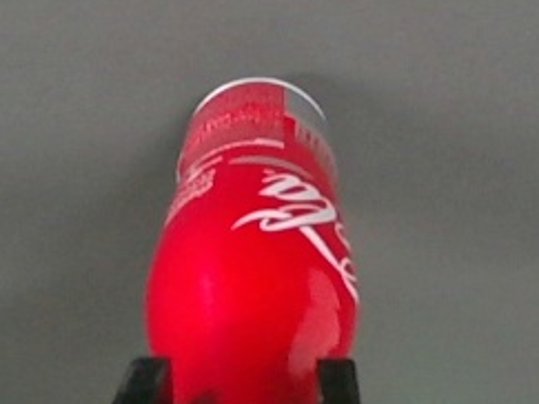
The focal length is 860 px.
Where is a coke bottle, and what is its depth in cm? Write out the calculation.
Pixel: (251, 287)
Opposite edges: (151, 352), (351, 352)
Size in the image = 351 − 151 = 200 px
Physical size ≈ 4.4 cm
Depth = focal length × physical size ÷ size in the image = 860 × 4.4 ÷ 200 = 18.9 cm
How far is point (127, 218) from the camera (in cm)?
31.8
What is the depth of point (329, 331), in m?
0.18
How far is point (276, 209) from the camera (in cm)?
20.4
